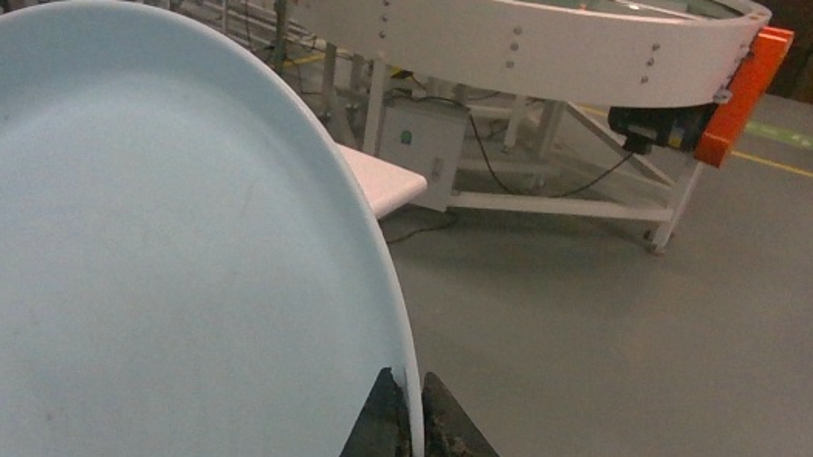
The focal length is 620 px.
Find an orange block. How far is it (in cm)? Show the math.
Pixel: (752, 79)
Endpoints: (705, 162), (779, 30)
Size in pixels = √((779 - 705)² + (162 - 30)²) = 151 px
True size ≈ 43.9 cm
Distance = focal length × true size / size in pixels = 620 × 43.9 / 151 = 180.3 cm
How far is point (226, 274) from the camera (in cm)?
12.4
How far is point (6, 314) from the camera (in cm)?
14.1
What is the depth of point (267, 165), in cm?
12.3
